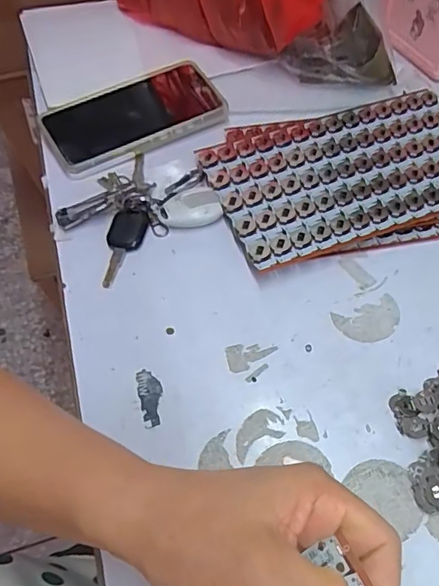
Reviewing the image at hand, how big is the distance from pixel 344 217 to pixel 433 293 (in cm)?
9.8

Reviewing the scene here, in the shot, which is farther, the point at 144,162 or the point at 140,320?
the point at 144,162

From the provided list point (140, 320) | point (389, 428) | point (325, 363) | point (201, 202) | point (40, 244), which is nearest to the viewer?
point (389, 428)

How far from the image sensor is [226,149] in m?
0.48

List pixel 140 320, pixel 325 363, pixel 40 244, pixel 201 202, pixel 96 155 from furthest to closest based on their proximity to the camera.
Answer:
1. pixel 40 244
2. pixel 96 155
3. pixel 201 202
4. pixel 140 320
5. pixel 325 363

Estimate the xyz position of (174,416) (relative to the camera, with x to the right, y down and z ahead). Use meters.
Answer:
(-0.028, 0.089, 0.351)

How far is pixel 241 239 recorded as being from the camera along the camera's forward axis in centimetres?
42.3

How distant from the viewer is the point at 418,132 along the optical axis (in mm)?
478

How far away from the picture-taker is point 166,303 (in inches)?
16.11

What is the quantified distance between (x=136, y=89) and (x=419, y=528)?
1.569 feet

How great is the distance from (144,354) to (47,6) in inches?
19.87

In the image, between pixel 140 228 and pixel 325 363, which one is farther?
pixel 140 228

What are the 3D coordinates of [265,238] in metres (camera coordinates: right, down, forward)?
(0.042, -0.040, 0.417)

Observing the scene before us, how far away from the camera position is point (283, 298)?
40.0 centimetres

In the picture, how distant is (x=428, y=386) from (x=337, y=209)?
172 mm

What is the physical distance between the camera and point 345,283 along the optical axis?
40.3cm

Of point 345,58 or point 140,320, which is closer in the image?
point 140,320

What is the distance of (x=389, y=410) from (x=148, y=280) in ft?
0.72

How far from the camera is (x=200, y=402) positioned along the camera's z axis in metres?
0.35

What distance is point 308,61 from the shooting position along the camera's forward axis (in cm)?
52.9

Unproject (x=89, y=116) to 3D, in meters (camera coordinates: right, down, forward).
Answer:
(-0.115, -0.159, 0.541)

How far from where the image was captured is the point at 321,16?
51.6 cm

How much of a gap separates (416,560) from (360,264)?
23.6 centimetres
